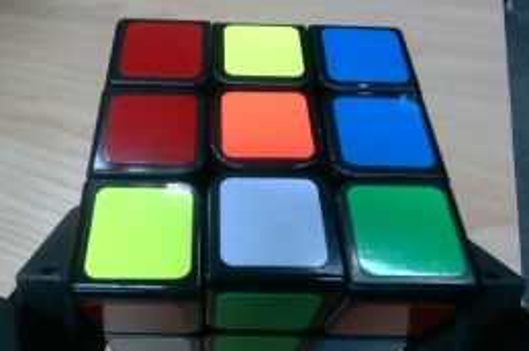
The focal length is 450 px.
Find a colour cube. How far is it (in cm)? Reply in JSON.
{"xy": [272, 258], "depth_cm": 5.7}
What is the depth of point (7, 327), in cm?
6.1
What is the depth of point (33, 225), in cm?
18.2
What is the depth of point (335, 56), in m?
0.07
